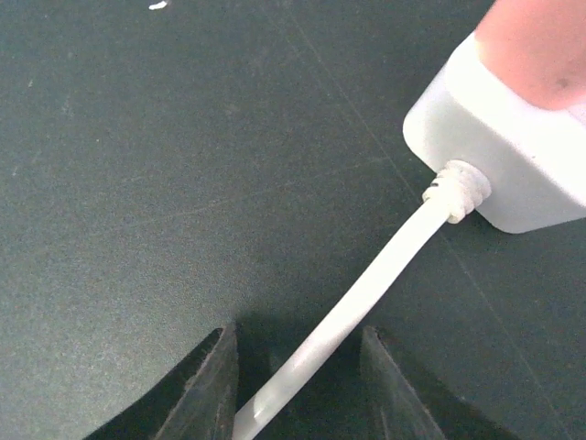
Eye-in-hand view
Is it the spot at pixel (252, 212) or the plug at (513, 157) that's farther from the camera?
(1) the plug at (513, 157)
(2) the spot at pixel (252, 212)
2
Camera distance of the spot at pixel (433, 213)?
(1) 16.0cm
(2) 9.3cm
2
What's the depth to the spot at pixel (352, 94)?
(1) 11.0cm
(2) 42.5cm
(3) 21.6cm
1
Report the depth value at the spot at pixel (297, 72).
(1) 24.3cm
(2) 11.1cm
2
Please report the distance between the lens and the spot at pixel (517, 309).
(1) 5.0cm
(2) 3.5cm
(3) 7.1cm
(4) 10.0cm
4
Please report the distance between the lens and the spot at pixel (225, 62).
(1) 3.0cm
(2) 11.2cm
(3) 1.6cm
(4) 5.8cm
2
